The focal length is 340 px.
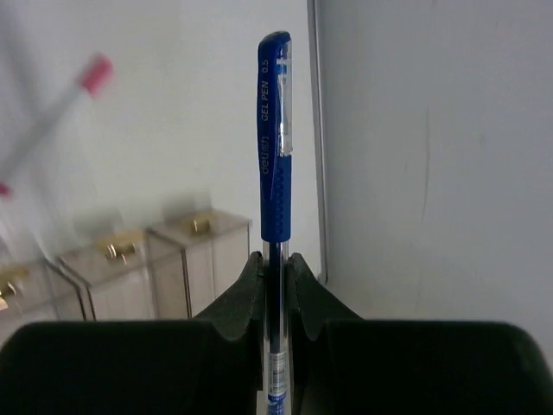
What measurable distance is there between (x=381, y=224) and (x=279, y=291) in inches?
19.51

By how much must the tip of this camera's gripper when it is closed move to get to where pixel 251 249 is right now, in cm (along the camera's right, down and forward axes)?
(-3.8, 2.8, 30.0)

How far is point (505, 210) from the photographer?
455 mm

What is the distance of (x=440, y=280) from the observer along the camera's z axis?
1.829ft

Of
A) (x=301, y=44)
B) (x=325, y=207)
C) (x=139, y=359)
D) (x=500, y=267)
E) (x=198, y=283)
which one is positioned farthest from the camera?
(x=325, y=207)

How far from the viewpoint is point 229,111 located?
1.216ft

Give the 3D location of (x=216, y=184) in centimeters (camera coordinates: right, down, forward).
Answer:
(-7.4, -3.0, 38.0)

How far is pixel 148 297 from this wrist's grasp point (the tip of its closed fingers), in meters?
0.170

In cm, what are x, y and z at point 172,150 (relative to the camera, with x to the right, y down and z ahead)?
(-10.6, -5.9, 32.6)

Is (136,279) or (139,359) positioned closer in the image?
(139,359)

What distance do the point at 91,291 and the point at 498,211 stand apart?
1.599ft

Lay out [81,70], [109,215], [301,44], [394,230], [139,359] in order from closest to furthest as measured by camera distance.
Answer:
[139,359] → [81,70] → [109,215] → [301,44] → [394,230]

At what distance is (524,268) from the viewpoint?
18.46 inches

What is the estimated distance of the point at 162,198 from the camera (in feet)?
1.084

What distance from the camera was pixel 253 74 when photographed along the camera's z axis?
0.386m

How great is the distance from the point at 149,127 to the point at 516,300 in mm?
541

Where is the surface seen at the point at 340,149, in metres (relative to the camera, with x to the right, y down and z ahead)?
(0.097, -0.104, 0.568)

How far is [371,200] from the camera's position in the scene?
1.881ft

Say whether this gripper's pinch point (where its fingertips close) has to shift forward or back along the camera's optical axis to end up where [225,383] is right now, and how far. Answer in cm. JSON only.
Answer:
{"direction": "back", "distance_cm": 9.5}

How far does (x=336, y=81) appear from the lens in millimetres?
524

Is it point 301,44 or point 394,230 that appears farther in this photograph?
point 394,230

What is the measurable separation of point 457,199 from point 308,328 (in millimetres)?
487

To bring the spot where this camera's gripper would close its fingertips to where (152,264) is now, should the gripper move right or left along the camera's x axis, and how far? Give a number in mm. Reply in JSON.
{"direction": "left", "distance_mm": 100}

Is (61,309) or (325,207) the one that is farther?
(325,207)

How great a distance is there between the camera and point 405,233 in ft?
1.840

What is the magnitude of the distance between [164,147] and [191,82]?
68 mm

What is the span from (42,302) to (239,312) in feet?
0.645
